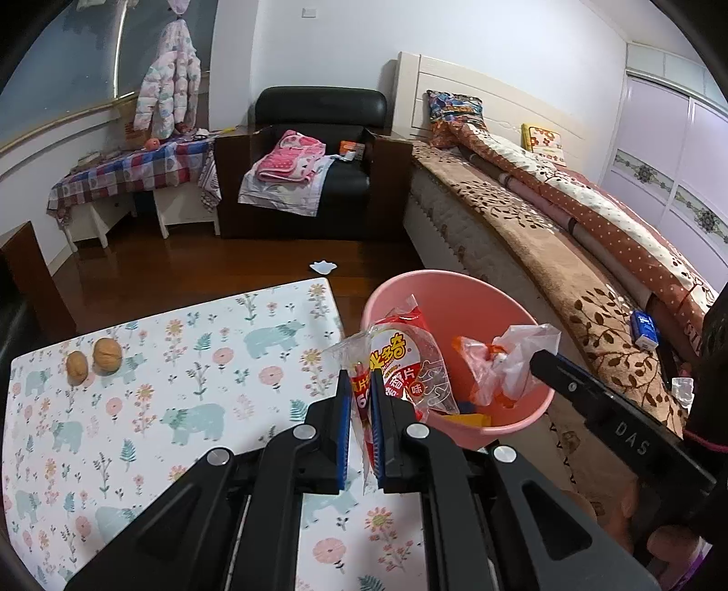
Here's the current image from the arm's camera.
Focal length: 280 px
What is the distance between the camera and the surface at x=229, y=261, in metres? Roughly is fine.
~1.20 metres
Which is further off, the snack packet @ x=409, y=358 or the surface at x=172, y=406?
The surface at x=172, y=406
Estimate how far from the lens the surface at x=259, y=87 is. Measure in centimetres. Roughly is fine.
~131 centimetres
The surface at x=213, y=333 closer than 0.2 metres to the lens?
No
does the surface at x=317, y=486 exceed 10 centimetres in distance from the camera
No
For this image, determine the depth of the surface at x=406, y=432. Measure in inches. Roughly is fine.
~3 inches
